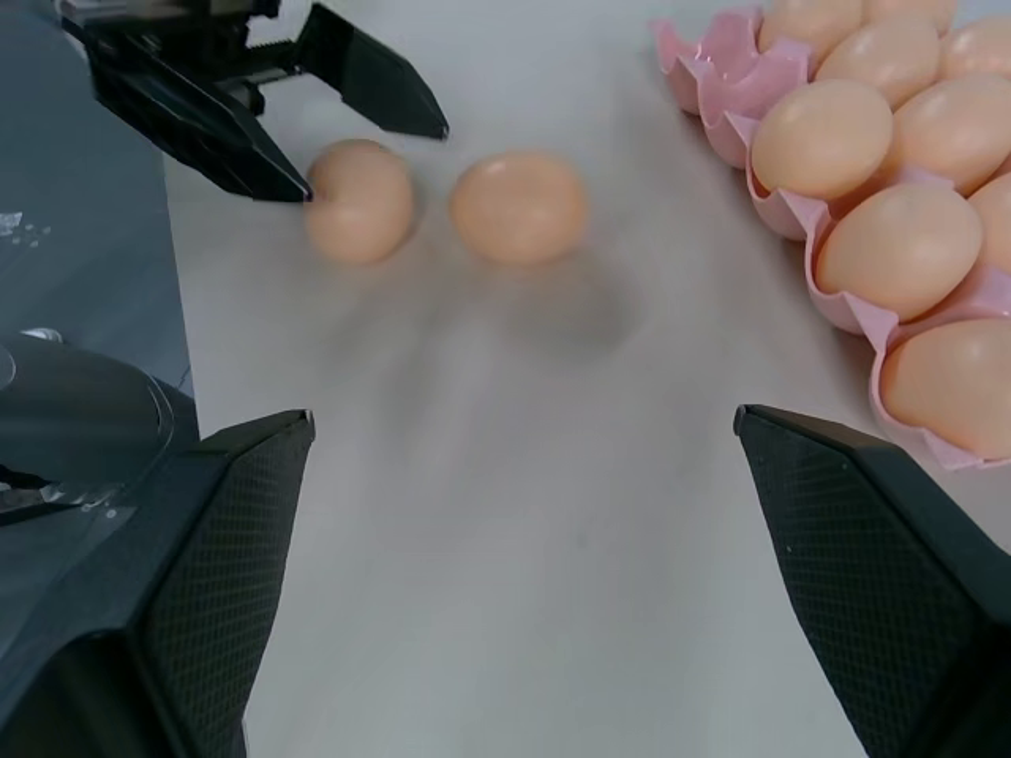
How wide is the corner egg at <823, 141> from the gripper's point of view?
Approx. 4.3 centimeters.
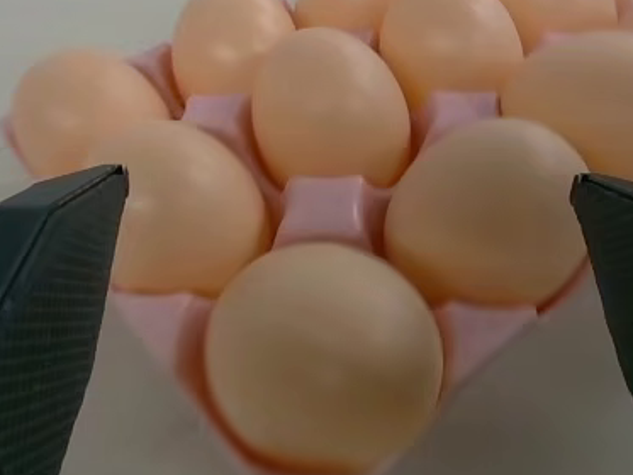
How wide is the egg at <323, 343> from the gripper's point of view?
Approx. 4.0 centimeters.
